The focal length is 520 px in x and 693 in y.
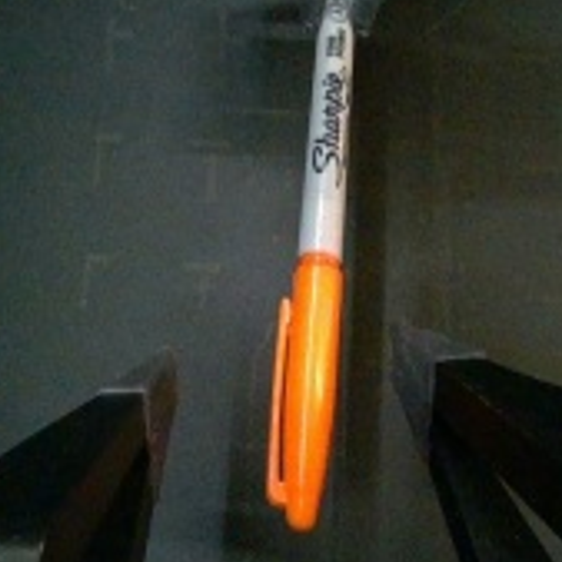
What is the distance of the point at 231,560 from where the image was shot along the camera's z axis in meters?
0.166

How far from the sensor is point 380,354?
17.2 cm

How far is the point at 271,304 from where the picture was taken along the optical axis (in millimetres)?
176

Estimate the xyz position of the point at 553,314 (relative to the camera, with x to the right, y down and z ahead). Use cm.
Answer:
(8.9, 0.8, 17.0)

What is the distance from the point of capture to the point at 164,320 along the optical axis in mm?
177

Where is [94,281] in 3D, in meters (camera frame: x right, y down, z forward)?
(-0.065, 0.000, 0.180)

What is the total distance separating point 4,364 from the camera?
17.8 cm

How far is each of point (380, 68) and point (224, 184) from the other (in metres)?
0.064

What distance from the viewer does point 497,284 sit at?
0.173 meters

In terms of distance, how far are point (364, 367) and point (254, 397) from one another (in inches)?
1.45

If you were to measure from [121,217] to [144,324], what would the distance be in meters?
0.030

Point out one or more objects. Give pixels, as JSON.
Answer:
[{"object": "smooth orange cap", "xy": [304, 397]}]

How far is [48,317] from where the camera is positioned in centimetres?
17.9

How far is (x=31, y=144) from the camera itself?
189mm

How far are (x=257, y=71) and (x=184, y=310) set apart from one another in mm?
70
